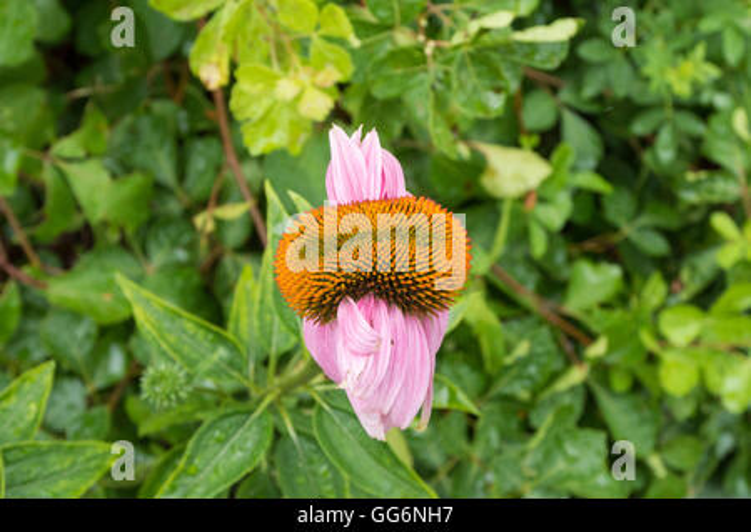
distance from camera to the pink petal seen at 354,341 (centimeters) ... 26.6
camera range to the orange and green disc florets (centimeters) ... 27.4
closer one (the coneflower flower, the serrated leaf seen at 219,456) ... coneflower flower
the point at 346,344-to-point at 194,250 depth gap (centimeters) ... 18.9
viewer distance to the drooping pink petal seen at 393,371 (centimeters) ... 26.9
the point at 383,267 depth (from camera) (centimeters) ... 27.4
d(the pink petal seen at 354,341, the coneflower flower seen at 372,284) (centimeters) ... 1.8
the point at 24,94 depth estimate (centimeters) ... 44.8
